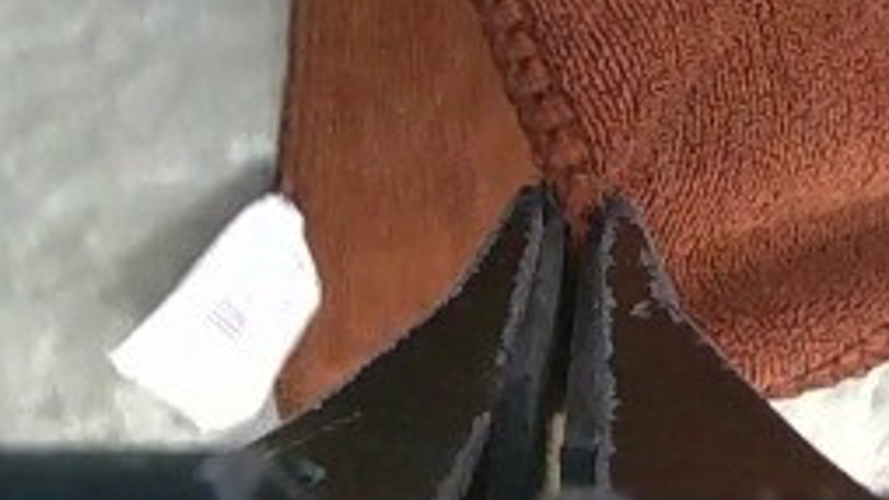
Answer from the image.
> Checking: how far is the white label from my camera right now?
Close to 22.5 centimeters.
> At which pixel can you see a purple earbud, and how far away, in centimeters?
I don't see a purple earbud.
